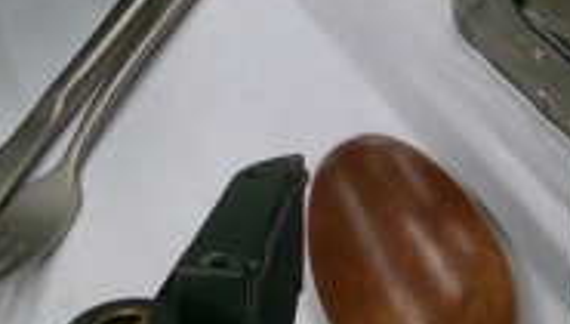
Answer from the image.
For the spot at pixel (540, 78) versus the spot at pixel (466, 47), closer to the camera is the spot at pixel (540, 78).
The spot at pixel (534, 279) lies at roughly 149 mm from the camera.
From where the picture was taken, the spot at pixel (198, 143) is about 201 mm away.
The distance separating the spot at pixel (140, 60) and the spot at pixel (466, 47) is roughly 104 mm.
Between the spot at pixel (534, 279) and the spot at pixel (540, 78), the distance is 50 mm.
